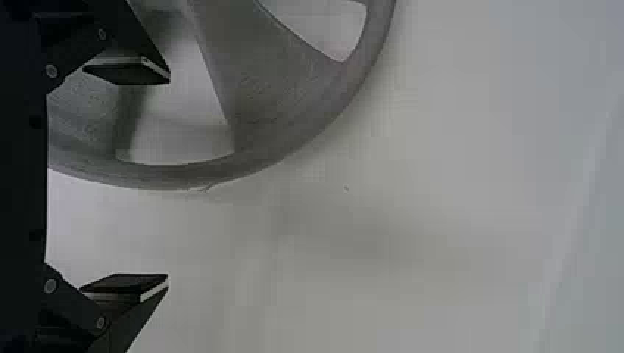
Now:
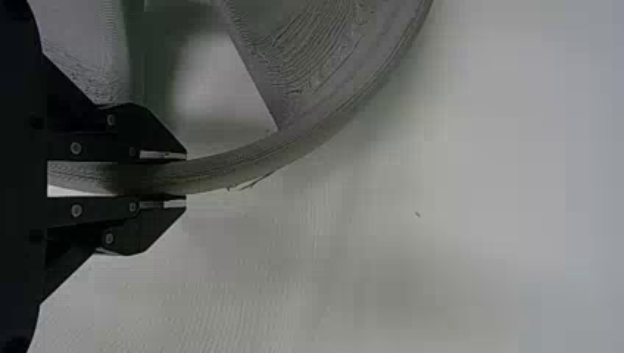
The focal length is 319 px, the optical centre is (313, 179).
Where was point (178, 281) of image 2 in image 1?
[153, 245]
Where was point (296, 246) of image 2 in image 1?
[248, 214]
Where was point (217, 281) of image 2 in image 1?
[184, 244]
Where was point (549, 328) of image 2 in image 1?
[444, 271]
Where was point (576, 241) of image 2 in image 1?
[469, 206]
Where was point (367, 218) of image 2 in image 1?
[305, 191]
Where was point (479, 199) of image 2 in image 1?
[396, 175]
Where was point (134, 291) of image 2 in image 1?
[116, 254]
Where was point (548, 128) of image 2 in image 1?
[455, 117]
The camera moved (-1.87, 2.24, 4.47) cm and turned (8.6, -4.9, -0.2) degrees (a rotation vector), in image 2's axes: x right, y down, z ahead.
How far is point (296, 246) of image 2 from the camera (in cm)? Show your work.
Same point in image 1: (248, 214)
Lens distortion: small
Without the rotation = (248, 214) rotated by (-8.6, 4.9, 0.2) degrees = (274, 263)
Shift in x = 274 - 296 = -22 px
Pixels from centre = 274 - 313 = -39 px
Depth = (focal length * move right - pixels from centre * move ahead) / shift = (319 * (-1.87) - (-39) * 4.47) / (-22) = (-596.53 - (-174.33)) / (-22) = -422.2 / (-22) = 19.2 cm
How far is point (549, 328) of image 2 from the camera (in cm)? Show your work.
Same point in image 1: (444, 271)
Lens distortion: small
Without the rotation = (444, 271) rotated by (-8.6, 4.9, 0.2) degrees = (486, 331)
Shift in x = 486 - 549 = -63 px
Pixels from centre = 486 - 313 = 173 px
Depth = (focal length * move right - pixels from centre * move ahead) / shift = (319 * (-1.87) - 173 * 4.47) / (-63) = (-596.53 - 773.31) / (-63) = -1369.84 / (-63) = 21.7 cm
